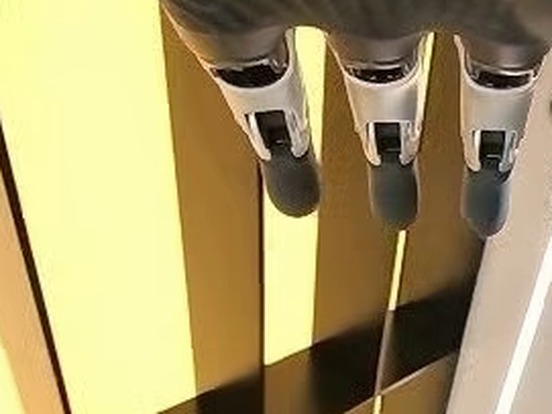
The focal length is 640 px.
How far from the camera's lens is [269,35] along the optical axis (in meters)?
0.115

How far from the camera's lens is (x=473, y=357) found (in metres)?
0.922

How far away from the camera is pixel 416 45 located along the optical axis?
0.141 meters

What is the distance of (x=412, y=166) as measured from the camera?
0.180m

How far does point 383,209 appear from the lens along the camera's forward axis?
0.184 meters

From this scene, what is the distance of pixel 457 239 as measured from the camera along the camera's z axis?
0.905 m

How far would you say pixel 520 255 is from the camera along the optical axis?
840 mm
